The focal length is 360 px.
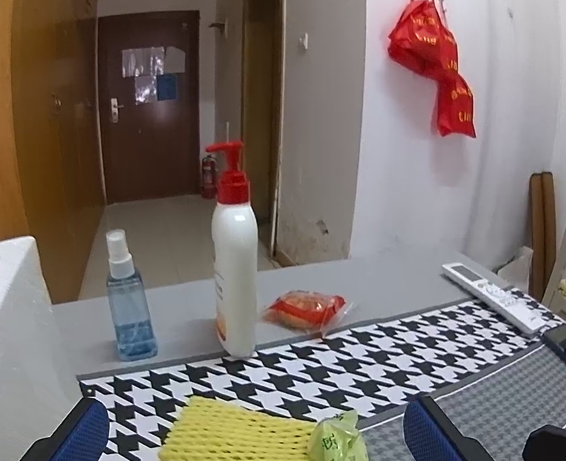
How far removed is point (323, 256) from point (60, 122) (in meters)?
1.591

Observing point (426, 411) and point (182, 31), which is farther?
point (182, 31)

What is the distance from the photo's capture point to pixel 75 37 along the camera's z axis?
1.943m

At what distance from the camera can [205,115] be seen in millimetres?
3605

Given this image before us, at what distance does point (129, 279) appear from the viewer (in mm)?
296

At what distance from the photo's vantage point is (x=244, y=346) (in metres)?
0.324

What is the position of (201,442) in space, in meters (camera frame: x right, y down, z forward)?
(-0.056, 0.147, 0.214)

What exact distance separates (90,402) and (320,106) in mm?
1677

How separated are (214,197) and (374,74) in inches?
104.23

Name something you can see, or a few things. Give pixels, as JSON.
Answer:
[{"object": "flat yellow foam mesh sleeve", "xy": [241, 446]}]

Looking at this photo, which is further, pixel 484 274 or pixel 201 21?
pixel 201 21

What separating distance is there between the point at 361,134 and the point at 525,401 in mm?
1200

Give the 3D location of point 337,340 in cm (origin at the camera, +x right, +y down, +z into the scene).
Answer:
(5.9, 11.5, 36.3)

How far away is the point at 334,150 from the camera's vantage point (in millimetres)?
1554

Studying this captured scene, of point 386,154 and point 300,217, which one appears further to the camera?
point 300,217

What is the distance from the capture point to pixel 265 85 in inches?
102.93

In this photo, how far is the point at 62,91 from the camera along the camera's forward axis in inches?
66.41

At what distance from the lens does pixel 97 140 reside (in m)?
3.214
